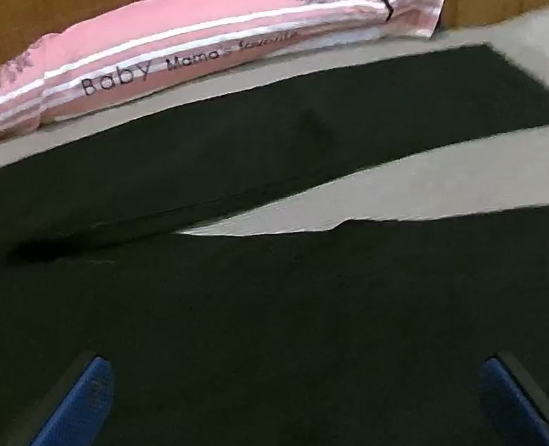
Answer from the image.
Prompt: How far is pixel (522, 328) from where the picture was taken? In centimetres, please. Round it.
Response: 20

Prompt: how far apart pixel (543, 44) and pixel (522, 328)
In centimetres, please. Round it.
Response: 46

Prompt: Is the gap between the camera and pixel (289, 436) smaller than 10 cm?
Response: no

